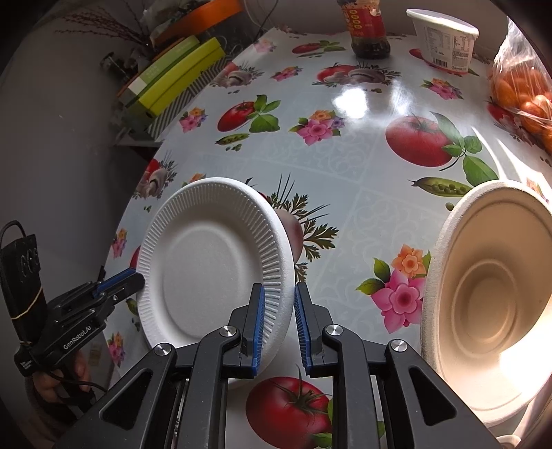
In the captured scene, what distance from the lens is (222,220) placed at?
0.160 m

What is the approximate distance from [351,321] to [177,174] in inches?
11.32

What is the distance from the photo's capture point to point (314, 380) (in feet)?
0.383

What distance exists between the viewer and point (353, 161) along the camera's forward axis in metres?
0.167

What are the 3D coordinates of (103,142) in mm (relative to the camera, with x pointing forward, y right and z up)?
(710, -843, 452)

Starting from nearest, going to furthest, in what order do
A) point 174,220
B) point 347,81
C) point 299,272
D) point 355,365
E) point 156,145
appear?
point 355,365 < point 299,272 < point 174,220 < point 347,81 < point 156,145

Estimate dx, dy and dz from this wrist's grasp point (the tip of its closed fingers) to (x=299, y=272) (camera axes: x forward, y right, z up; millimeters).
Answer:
(23, 16, 9)

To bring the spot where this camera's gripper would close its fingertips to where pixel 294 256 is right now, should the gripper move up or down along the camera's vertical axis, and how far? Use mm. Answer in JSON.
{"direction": "up", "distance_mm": 20}

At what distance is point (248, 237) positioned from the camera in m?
0.146

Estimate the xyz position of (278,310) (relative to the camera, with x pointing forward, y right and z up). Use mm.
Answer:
(119, 2, -44)

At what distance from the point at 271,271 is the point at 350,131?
0.154 m

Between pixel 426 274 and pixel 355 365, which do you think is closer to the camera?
pixel 355 365

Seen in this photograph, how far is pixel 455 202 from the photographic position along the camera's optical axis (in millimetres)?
117

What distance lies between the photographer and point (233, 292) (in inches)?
5.64

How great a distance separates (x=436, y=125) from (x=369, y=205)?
0.123m

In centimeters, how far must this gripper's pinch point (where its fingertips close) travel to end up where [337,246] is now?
5.5

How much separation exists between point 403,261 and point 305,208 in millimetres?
87

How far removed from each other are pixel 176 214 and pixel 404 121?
23.7 cm

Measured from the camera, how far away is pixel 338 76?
228 mm

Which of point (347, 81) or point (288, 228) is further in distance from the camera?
point (347, 81)

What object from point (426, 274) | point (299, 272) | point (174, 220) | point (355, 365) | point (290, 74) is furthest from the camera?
point (290, 74)

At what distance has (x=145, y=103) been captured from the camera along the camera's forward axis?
0.345 meters

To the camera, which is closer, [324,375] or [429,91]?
[324,375]

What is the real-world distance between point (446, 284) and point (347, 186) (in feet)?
0.350

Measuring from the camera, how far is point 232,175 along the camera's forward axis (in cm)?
22.4

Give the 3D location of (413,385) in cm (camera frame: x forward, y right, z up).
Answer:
(4.4, 4.3, -4.8)

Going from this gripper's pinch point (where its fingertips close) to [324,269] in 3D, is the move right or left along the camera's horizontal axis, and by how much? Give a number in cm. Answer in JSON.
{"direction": "right", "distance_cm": 3.3}
